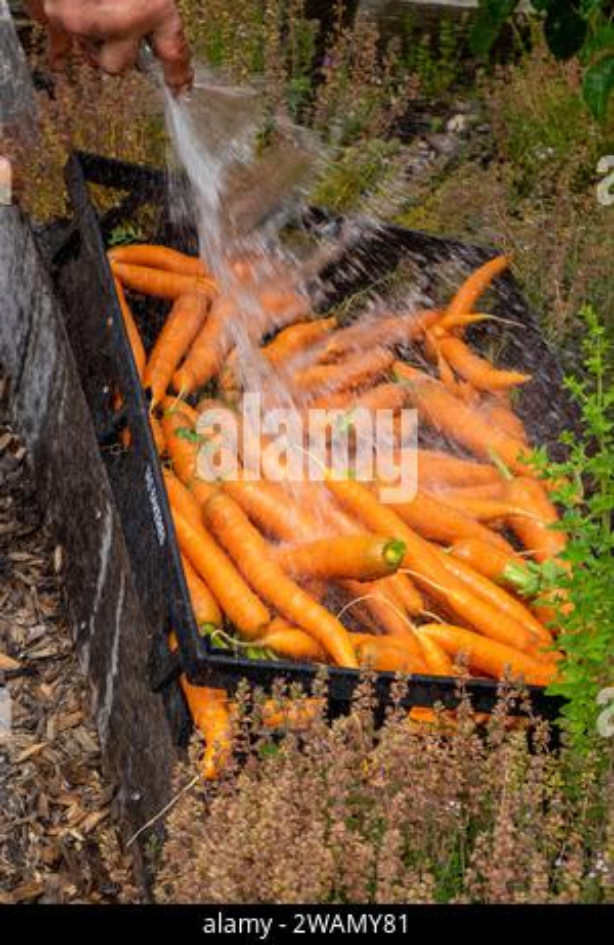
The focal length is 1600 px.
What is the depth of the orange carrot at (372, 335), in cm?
448.8
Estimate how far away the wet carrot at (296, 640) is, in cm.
349.4
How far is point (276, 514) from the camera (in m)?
3.801
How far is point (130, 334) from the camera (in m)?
4.328
